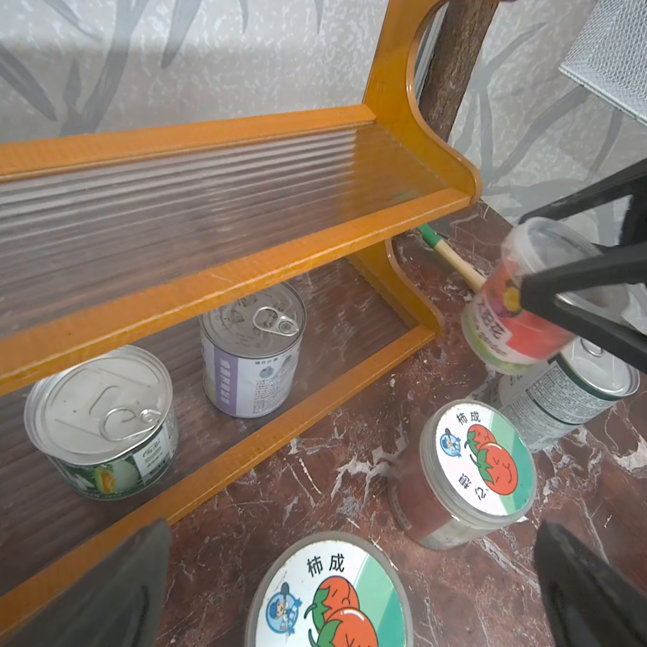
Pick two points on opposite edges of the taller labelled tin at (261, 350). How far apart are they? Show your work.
Real size: about 6.6 cm
Edges: (203, 354), (300, 348)
Size in pixels = sqrt((300 - 203)^2 + (354 - 348)^2) = 97 px
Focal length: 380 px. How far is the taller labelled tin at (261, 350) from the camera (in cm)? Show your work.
Distance from the camera = focal length * real size / size in pixels = 380 * 6.6 / 97 = 25.9 cm
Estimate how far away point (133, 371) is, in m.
0.240
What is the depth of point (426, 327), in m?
0.414
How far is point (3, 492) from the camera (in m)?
0.246
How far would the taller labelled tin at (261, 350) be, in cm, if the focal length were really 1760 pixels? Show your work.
Distance from the camera = focal length * real size / size in pixels = 1760 * 6.6 / 97 = 119.8 cm
